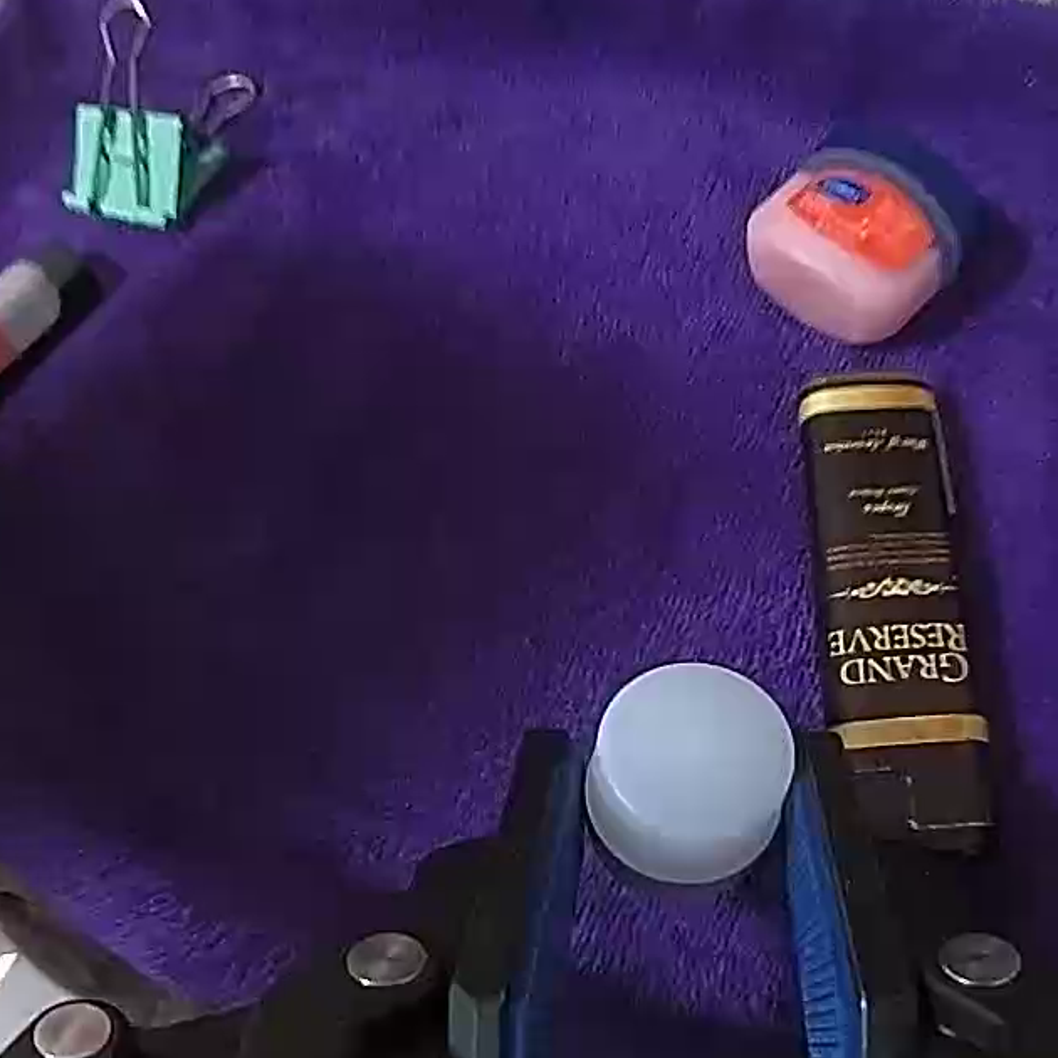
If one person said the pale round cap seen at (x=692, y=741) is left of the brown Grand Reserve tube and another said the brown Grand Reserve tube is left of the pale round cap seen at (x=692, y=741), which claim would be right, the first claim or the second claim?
The first claim

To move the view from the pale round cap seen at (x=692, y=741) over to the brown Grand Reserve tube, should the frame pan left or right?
Right

